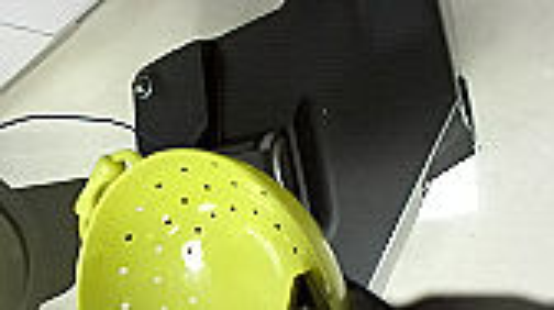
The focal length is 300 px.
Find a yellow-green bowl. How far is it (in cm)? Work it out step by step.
Pixel: (199, 239)
Opposite edges: (80, 229), (318, 229)
Size in pixels = 318 - 80 = 238 px
Physical size ~ 11.8 cm
Distance = focal length * physical size / size in pixels = 300 * 11.8 / 238 = 14.9 cm
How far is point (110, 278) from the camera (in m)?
0.152
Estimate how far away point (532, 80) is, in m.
0.581
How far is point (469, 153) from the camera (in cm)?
44.4
